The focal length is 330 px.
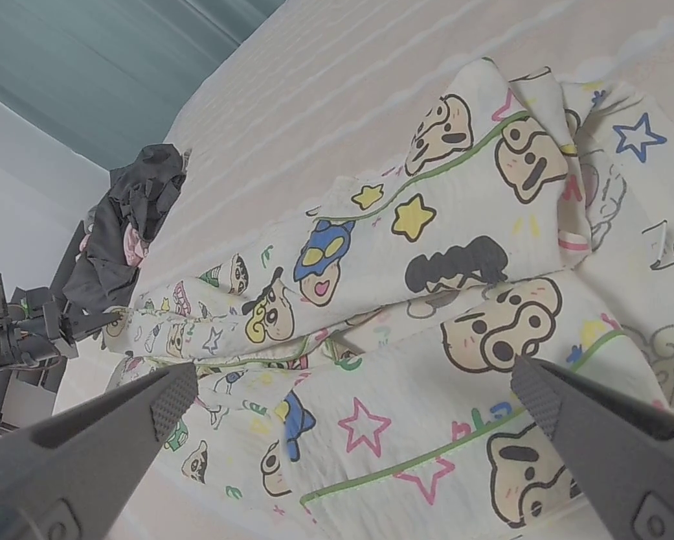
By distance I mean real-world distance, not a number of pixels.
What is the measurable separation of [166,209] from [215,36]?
3.909 ft

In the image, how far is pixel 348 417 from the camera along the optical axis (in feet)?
0.510

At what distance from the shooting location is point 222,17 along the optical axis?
48.07 inches

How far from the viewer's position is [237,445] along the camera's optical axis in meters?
0.219

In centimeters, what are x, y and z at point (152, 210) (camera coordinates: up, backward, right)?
(11.6, -66.6, -40.1)

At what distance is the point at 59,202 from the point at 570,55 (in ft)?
9.423

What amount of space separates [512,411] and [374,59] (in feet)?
1.112

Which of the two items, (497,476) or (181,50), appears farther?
(181,50)

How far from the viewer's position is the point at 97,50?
132.4 centimetres

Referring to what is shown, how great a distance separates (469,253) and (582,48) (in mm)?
153

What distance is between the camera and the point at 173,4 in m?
1.143

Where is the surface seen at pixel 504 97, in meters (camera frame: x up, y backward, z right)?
(0.075, -0.128, 0.077)

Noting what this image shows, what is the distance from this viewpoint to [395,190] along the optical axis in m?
0.181

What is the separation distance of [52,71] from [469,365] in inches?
97.23

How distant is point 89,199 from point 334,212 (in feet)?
8.970

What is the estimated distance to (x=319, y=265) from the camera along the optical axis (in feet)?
0.636

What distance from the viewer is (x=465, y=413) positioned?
123mm

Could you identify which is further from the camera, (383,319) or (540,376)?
(383,319)

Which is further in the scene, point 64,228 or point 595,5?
point 64,228

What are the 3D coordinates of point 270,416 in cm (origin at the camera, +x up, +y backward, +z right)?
(-8.0, -17.9, -3.5)

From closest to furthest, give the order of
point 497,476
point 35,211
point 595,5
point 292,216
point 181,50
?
point 497,476, point 595,5, point 292,216, point 181,50, point 35,211

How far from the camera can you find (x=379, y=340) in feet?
0.621

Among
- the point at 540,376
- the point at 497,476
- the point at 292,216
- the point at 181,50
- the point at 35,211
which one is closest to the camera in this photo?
the point at 540,376
